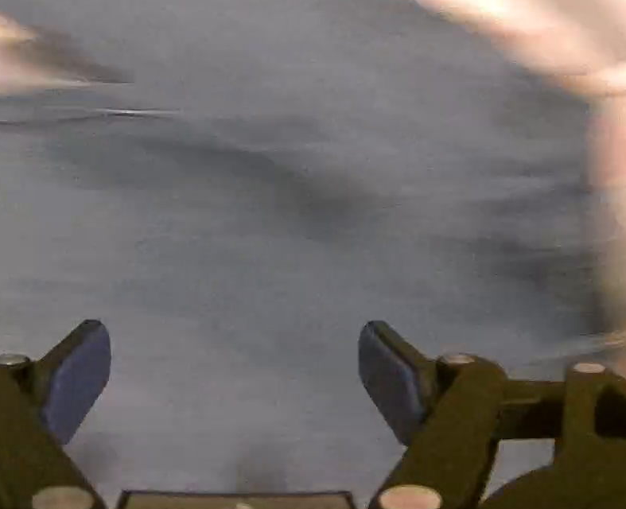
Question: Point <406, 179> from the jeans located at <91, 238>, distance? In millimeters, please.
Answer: 217

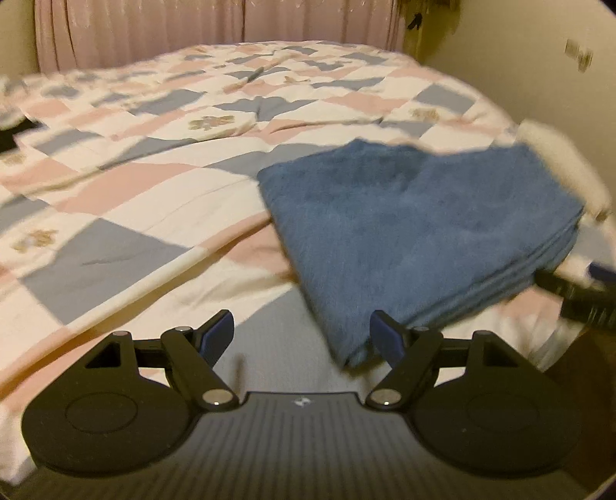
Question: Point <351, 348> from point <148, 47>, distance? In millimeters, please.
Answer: 2045

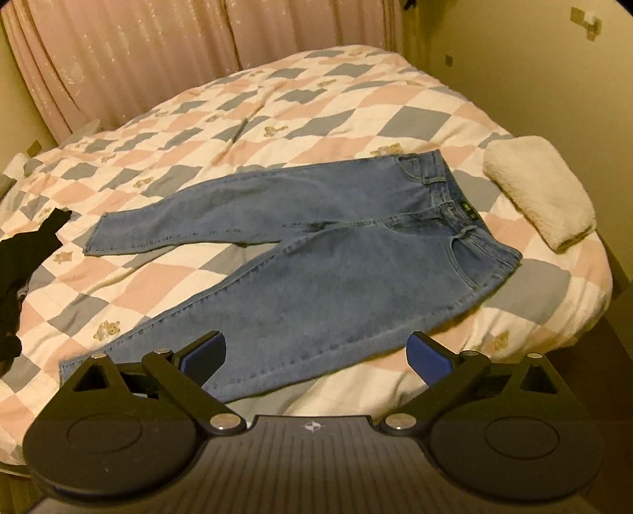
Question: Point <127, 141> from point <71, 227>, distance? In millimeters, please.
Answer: 492

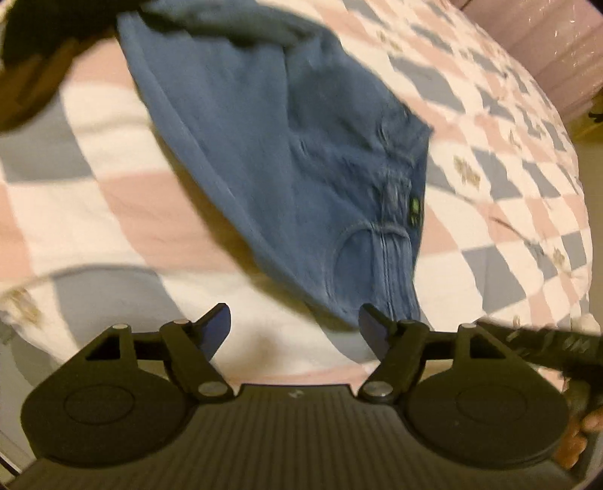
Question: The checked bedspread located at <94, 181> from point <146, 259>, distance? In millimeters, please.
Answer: 107

